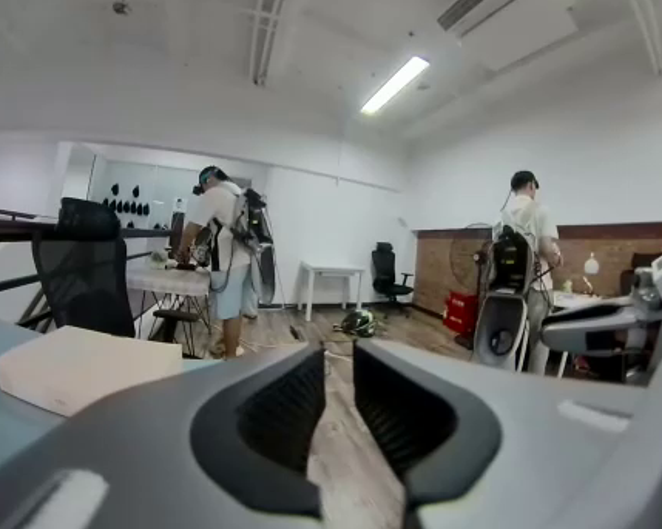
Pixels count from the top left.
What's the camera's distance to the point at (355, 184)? Approx. 11.5 feet
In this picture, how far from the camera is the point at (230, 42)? Approx. 6.5 feet
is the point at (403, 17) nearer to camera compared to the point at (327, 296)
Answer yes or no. Yes
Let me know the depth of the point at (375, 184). Approx. 11.8 feet
